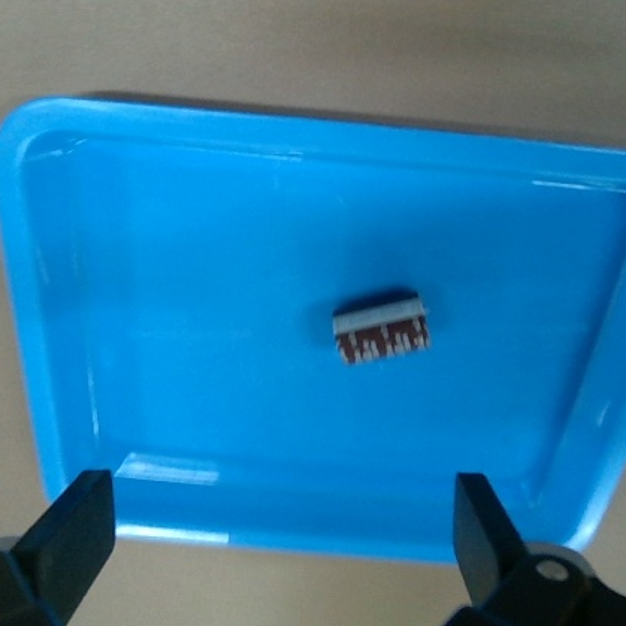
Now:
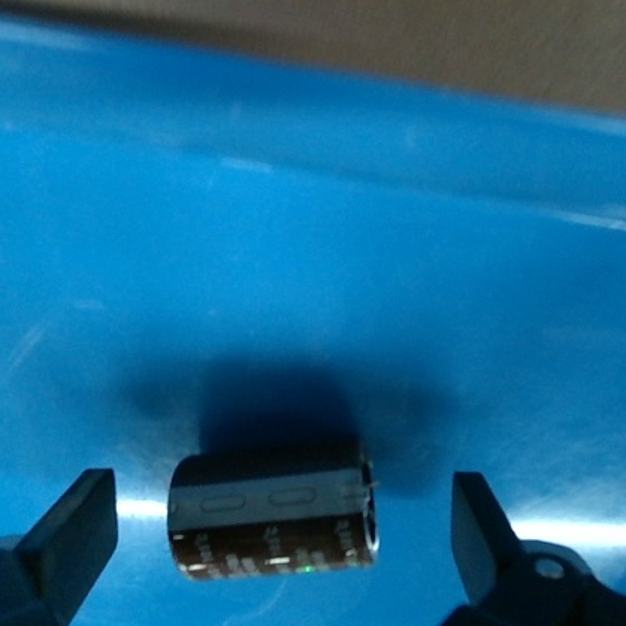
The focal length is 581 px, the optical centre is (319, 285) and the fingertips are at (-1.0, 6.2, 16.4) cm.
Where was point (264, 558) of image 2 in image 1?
[380, 340]
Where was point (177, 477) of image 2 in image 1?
[333, 314]
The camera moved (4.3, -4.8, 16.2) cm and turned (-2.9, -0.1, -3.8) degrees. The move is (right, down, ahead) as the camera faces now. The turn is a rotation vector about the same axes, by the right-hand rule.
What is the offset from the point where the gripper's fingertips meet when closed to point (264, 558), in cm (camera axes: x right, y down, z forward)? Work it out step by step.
Match in image 1: (380, 340)
Lens distortion: small
With the camera's turn undone = (380, 340) rotated by (2.9, 0.1, 3.8) degrees = (378, 314)
Shift in y = 314 - 558 = -244 px
Pixels from centre = 314 - 285 = 29 px
Depth = (focal length × move down - pixels from centre × move ahead) / shift = (581 × (-4.8) - 29 × 16.2) / (-244) = (-2788.8 - 469.8) / (-244) = -3258.6 / (-244) = 13.4 cm
Right of the camera = (x - centre x) × depth / focal length = (264 - 319) × 13.4 / 581 = -1.3 cm
Down from the camera = (y - centre y) × depth / focal length = (558 - 285) × 13.4 / 581 = 6.3 cm
Offset = (right, down, depth) - fingertips = (-1.3, 6.3, 13.4) - (-1.0, 6.2, 16.4) = (-0.3, 0.1, -3.0) cm
If I closed now, would that point be between the fingertips? maybe
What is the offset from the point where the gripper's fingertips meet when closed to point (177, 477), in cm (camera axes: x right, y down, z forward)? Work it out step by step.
Match in image 1: (333, 314)
Lens distortion: small
With the camera's turn undone = (333, 314) rotated by (2.9, 0.1, 3.8) degrees = (333, 285)
Shift in y = 285 - 477 = -192 px
Pixels from centre = 285 - 285 = 0 px
Depth = (focal length × move down - pixels from centre × move ahead) / shift = (581 × (-4.8) - 0 × 16.2) / (-192) = (-2788.8 - 0) / (-192) = -2788.8 / (-192) = 14.5 cm
Right of the camera = (x - centre x) × depth / focal length = (177 - 319) × 14.5 / 581 = -3.5 cm
Down from the camera = (y - centre y) × depth / focal length = (477 - 285) × 14.5 / 581 = 4.8 cm
Offset = (right, down, depth) - fingertips = (-3.5, 4.8, 14.5) - (-1.0, 6.2, 16.4) = (-2.5, -1.4, -1.9) cm
If I closed now, would that point be between the fingertips? maybe
